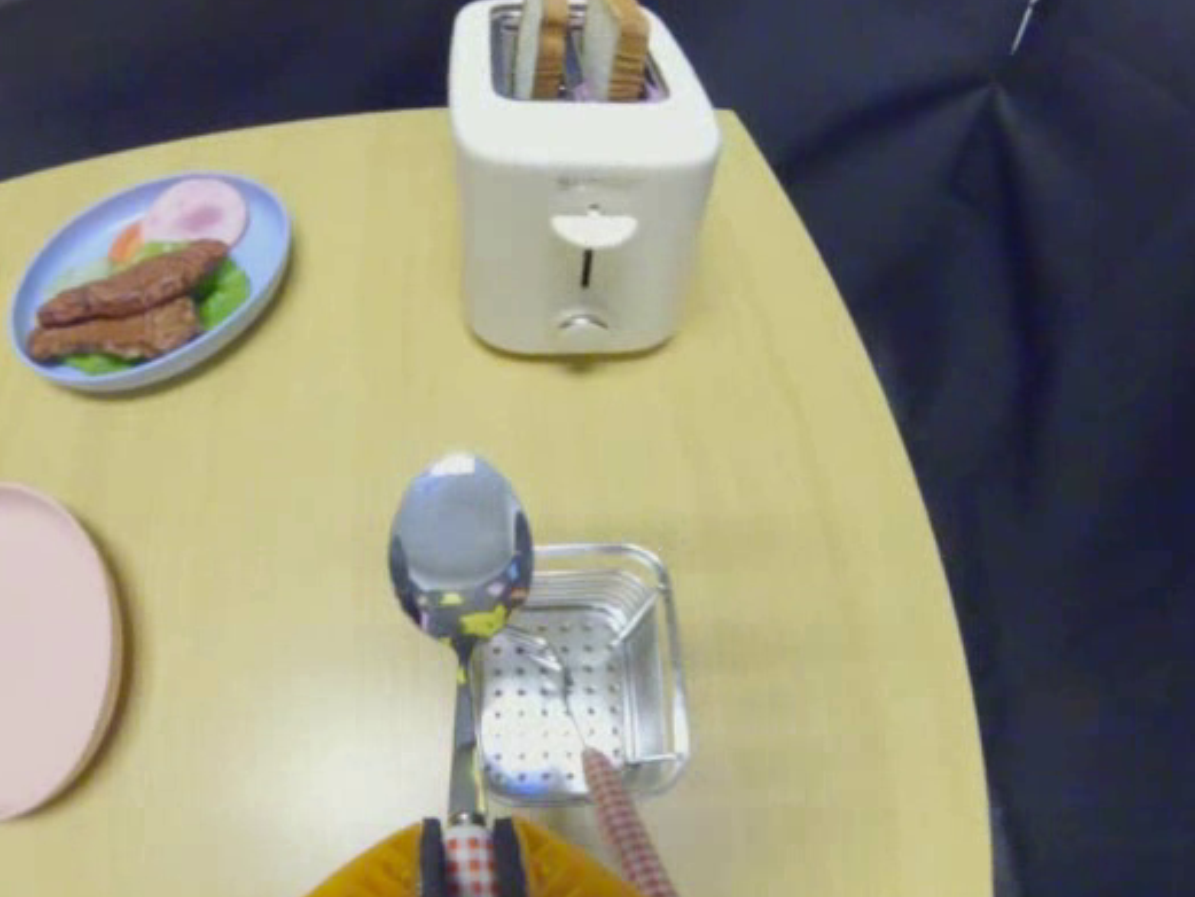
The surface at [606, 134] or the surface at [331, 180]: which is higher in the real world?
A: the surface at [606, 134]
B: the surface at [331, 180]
A
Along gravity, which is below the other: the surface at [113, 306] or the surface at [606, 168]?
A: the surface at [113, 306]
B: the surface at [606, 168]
A
